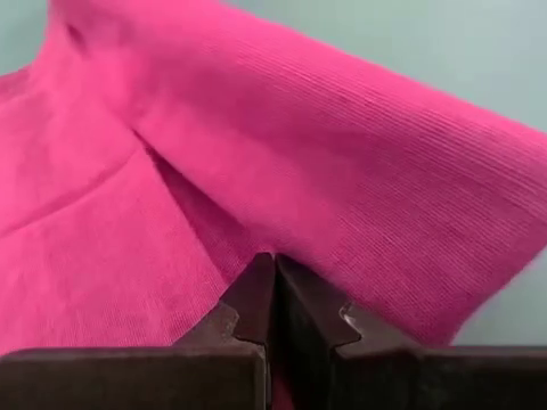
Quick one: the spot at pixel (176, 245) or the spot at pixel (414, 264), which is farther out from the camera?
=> spot at pixel (176, 245)
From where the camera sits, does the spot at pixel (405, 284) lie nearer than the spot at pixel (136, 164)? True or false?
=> True
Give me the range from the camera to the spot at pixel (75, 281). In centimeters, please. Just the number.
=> 11.8
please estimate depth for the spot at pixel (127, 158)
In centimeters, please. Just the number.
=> 14.0
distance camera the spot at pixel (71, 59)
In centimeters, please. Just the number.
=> 16.7
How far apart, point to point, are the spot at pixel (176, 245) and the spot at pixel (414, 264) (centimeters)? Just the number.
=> 7.2
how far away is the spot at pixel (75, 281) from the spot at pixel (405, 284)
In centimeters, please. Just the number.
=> 10.2
